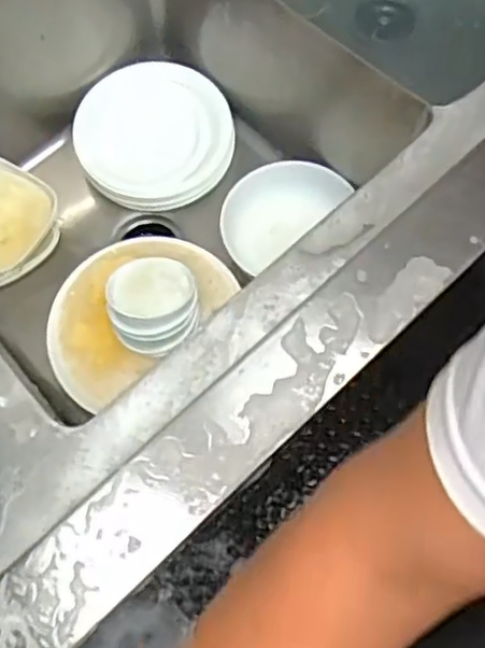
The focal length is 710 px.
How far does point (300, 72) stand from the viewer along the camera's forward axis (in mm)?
886

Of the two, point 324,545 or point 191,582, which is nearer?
point 324,545

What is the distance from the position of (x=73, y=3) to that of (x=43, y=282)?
41.2cm

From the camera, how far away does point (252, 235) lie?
40.81 inches

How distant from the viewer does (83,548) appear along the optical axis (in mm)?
557

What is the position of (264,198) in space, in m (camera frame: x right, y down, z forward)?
(0.031, -0.179, 1.010)

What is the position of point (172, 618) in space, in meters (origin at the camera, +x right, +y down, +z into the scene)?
(-0.132, 0.539, 1.387)

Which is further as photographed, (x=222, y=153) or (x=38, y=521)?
(x=222, y=153)

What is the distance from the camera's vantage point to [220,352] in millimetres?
630

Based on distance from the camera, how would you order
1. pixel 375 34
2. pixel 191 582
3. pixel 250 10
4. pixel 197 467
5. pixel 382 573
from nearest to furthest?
pixel 382 573, pixel 197 467, pixel 250 10, pixel 375 34, pixel 191 582

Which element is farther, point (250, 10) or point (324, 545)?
point (250, 10)

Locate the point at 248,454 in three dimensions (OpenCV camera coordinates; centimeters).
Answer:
(0.4, 10.2, 58.2)

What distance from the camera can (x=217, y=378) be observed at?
614 mm

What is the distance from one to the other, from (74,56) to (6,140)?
8.02 inches

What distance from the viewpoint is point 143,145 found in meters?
1.027

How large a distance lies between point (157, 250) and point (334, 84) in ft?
1.052

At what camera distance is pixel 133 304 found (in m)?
0.861

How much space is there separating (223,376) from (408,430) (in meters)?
0.278

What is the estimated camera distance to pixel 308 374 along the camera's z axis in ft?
1.990

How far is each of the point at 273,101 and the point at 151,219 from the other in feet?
0.818

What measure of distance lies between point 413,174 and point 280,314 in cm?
20.2

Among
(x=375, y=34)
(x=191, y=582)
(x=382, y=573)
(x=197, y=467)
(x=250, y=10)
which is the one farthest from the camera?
(x=191, y=582)

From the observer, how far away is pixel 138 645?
137.9 centimetres
